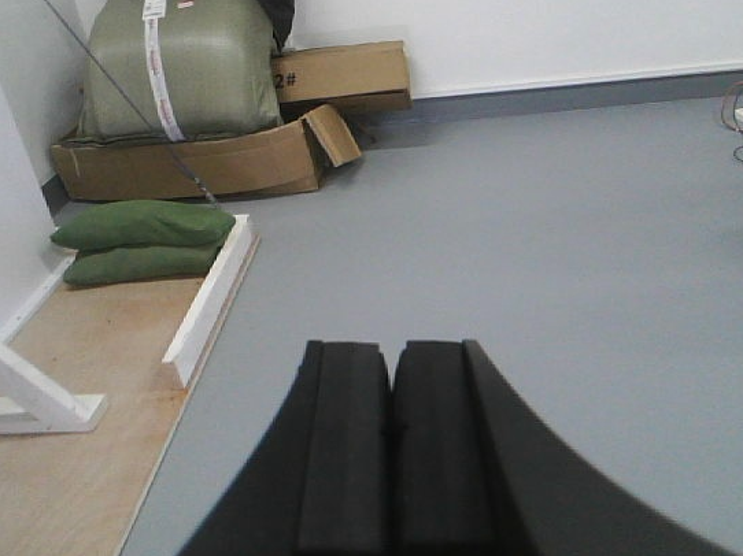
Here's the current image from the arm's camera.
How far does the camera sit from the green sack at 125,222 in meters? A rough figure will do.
1.8 meters
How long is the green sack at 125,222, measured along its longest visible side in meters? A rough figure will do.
0.5 meters
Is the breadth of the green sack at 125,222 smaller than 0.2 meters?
yes
